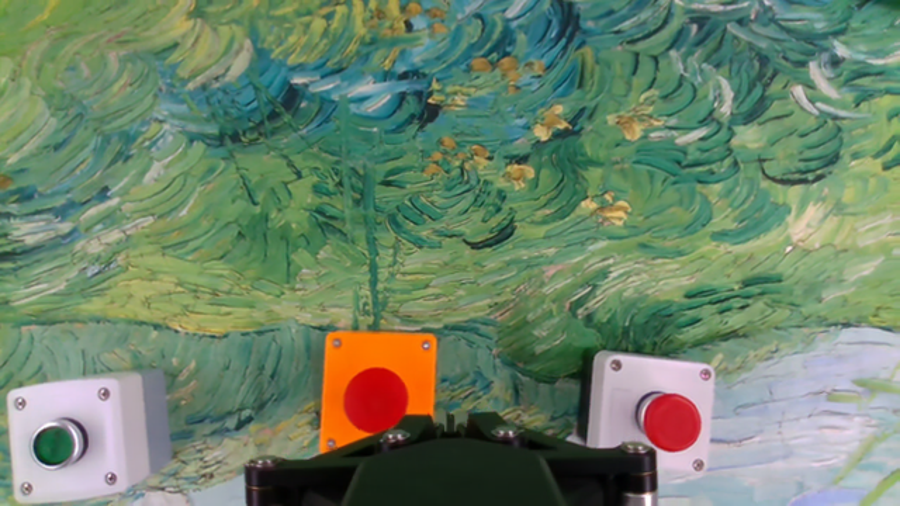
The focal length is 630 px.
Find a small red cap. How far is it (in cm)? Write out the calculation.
Pixel: (672, 422)
Edge pixels: (643, 423), (701, 423)
Span in the image = 701 - 643 = 58 px
True span ≈ 3.4 cm
Distance from the camera = focal length × true span / span in the image = 630 × 3.4 / 58 = 36.9 cm
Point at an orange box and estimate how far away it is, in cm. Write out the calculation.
Pixel: (380, 381)
Edge pixels: (322, 390), (433, 395)
Span in the image = √((433 - 322)² + (395 - 390)²) = 111 px
True span ≈ 7.2 cm
Distance from the camera = focal length × true span / span in the image = 630 × 7.2 / 111 = 40.9 cm
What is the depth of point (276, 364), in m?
0.475
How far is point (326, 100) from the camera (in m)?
0.490
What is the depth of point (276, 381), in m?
0.474
